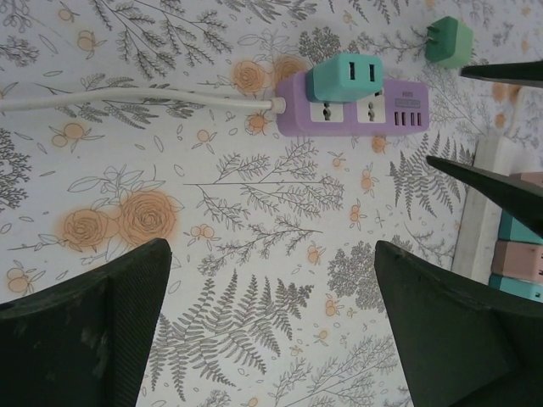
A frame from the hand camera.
Would cropping away the right half of the photo leave the purple plastic socket strip in it?
[1] no [2] yes
[1] no
In a sideways sweep starting at the far left edge of the camera view, does the gripper line up with the purple plastic socket strip before or after its current spot?
[1] before [2] after
[2] after
